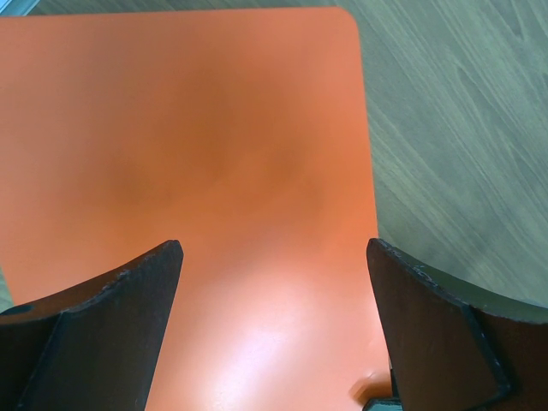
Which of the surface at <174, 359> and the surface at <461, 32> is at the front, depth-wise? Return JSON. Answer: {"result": "surface at <174, 359>"}
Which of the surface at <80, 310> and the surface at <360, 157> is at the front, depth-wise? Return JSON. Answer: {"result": "surface at <80, 310>"}
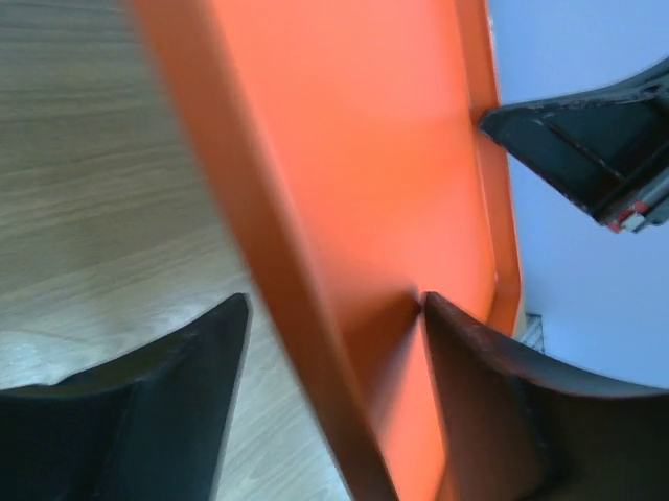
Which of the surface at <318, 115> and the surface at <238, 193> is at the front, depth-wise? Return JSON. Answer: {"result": "surface at <238, 193>"}
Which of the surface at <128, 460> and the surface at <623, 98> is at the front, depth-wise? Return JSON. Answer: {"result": "surface at <128, 460>"}
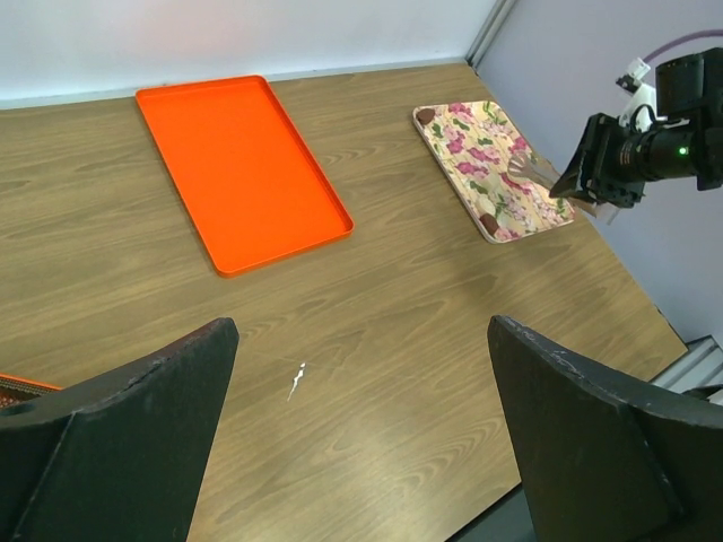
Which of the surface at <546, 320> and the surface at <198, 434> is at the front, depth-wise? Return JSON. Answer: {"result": "surface at <198, 434>"}
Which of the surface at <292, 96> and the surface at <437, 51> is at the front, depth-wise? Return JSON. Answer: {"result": "surface at <292, 96>"}
